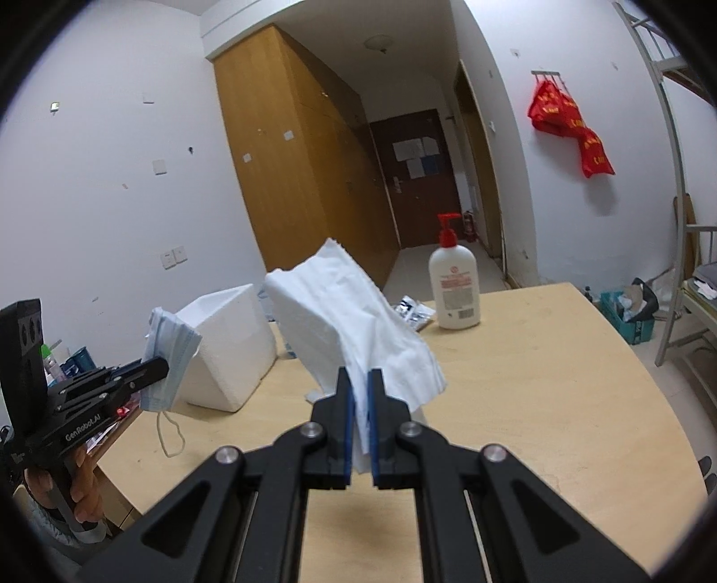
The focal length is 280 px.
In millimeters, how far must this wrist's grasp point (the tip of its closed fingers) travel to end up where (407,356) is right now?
25

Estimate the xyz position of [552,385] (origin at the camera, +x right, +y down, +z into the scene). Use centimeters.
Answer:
(24.9, 10.3, 27.9)

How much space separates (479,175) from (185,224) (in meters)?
2.761

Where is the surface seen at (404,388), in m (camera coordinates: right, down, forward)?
(0.021, 0.039, 0.124)

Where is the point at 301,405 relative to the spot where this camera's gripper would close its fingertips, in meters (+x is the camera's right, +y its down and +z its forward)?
(-0.089, 0.115, 0.261)

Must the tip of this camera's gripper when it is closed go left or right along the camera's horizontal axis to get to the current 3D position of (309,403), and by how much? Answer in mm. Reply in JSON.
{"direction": "left", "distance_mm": 76}

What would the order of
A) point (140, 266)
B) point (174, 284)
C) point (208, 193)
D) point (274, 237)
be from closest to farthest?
point (140, 266)
point (174, 284)
point (208, 193)
point (274, 237)

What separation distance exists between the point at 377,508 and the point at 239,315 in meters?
0.368

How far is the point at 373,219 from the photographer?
287.2 cm

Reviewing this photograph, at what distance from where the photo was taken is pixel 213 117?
1424 millimetres

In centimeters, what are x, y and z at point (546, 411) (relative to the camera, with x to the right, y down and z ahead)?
(21.8, 12.5, 24.9)

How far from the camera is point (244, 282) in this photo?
174.1cm

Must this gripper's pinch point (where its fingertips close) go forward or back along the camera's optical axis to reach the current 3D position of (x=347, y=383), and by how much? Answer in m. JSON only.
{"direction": "back", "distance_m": 0.030}

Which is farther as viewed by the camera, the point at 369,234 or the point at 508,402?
the point at 369,234

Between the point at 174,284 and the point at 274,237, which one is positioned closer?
the point at 174,284

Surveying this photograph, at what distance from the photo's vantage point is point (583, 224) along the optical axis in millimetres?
1174

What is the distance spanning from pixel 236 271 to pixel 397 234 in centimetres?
295.2

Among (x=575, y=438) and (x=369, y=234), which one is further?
(x=369, y=234)

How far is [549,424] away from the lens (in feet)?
0.759

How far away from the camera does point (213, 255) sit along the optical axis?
4.892 ft

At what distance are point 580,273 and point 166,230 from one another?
2.421 metres

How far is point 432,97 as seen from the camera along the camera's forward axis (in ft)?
10.003

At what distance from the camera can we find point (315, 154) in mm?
1647

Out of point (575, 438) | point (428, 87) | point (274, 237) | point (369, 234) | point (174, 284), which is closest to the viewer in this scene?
point (575, 438)

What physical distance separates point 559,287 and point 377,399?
0.587 m

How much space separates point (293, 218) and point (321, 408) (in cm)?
183.5

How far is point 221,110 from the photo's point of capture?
149.1 centimetres
